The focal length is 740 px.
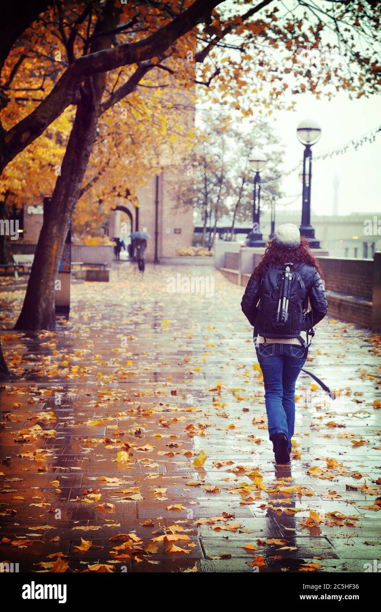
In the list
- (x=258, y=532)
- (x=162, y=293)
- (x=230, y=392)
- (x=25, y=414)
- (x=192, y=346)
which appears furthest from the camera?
(x=162, y=293)

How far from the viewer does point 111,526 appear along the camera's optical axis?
14.4 ft

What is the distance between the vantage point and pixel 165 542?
13.8 ft

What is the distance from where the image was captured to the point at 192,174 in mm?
50688

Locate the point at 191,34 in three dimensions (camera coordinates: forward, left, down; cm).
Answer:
(1178, -1, -432)

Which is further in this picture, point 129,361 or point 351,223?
point 351,223

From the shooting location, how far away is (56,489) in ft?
16.6

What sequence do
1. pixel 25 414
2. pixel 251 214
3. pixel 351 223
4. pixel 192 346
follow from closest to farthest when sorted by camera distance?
pixel 25 414 → pixel 192 346 → pixel 251 214 → pixel 351 223

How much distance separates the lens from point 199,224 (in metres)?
72.8

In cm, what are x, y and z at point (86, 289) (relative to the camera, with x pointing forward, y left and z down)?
(2592, 363, -58)

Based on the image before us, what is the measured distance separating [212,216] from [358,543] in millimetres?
54625

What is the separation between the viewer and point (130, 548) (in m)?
4.06

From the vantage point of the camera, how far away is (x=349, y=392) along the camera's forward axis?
8383 mm

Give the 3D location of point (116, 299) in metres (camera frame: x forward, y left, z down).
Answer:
(21.73, 2.18, -0.20)

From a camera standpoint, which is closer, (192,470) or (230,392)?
(192,470)

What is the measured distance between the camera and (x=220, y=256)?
41.1 meters

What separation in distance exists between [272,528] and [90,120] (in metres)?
10.1

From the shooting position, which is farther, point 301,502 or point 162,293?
point 162,293

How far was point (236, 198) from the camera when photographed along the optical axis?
52.7 metres

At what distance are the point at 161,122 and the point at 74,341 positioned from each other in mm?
9071

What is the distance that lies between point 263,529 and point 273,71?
1175 centimetres

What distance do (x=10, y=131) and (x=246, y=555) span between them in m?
7.03

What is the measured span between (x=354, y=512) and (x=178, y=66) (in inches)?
462
